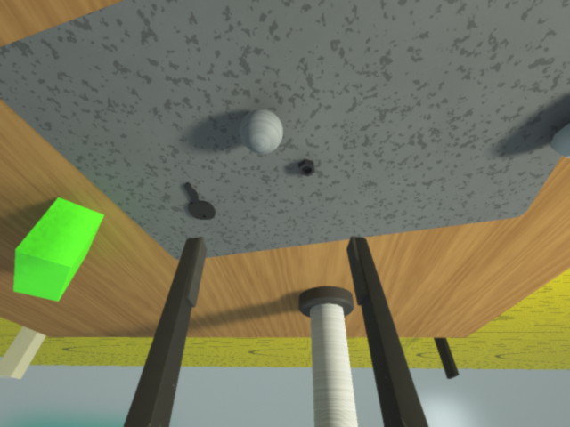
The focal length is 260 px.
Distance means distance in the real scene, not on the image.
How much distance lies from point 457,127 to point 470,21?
0.234ft

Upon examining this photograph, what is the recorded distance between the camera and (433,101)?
0.611 ft

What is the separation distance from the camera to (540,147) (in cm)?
21.2

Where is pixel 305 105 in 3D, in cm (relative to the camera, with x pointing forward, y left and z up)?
(19.0, -1.5, 7.8)

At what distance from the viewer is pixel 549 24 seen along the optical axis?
0.151 m

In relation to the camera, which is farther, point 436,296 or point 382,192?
point 436,296

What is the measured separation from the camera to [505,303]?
0.445m

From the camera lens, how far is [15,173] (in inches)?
9.72

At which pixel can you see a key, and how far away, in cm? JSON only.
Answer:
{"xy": [199, 205], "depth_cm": 26.9}

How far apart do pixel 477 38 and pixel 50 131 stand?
1.016ft

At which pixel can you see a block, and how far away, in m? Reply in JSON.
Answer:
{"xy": [54, 250], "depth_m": 0.245}

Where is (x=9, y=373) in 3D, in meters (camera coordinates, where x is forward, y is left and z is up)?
(1.121, 1.175, -0.681)

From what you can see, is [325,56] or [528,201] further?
[528,201]

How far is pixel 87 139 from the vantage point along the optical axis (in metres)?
0.215

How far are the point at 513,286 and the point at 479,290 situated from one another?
4.5 centimetres

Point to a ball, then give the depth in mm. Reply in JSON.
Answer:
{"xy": [261, 131], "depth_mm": 175}

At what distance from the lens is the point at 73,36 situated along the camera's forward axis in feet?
0.525

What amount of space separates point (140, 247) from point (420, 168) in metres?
0.334

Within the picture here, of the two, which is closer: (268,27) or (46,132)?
(268,27)

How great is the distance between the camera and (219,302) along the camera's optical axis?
1.533ft

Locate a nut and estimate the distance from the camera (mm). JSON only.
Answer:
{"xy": [306, 171], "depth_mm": 232}
